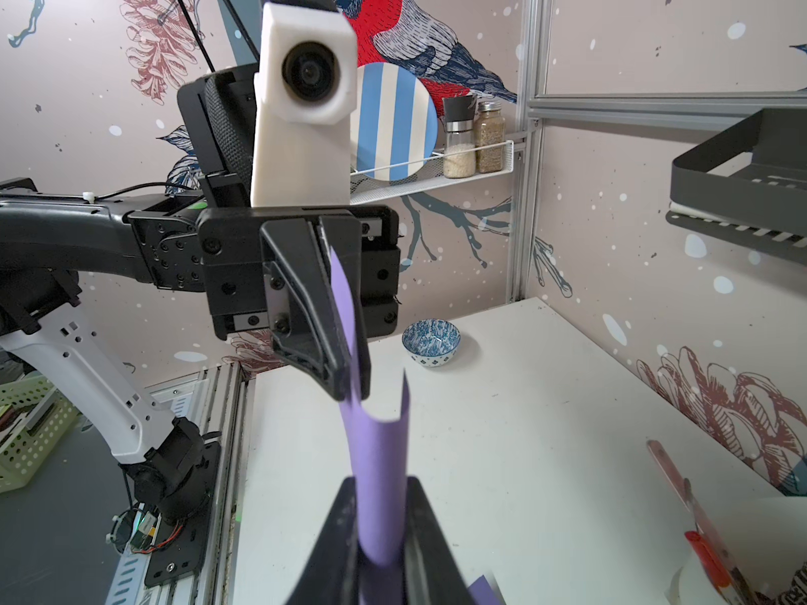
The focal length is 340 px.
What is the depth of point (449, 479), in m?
0.507
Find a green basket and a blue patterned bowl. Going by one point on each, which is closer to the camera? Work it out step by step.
Green basket: at (1, 473), depth ≈ 57.2 cm
Blue patterned bowl: at (431, 337), depth ≈ 74.9 cm
Depths: 57.2 < 74.9
Closer to the camera: green basket
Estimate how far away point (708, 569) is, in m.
0.301
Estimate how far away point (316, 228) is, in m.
0.154
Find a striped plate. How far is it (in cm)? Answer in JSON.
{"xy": [394, 116], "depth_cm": 63.6}
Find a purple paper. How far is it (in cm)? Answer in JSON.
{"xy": [384, 518], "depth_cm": 6.8}
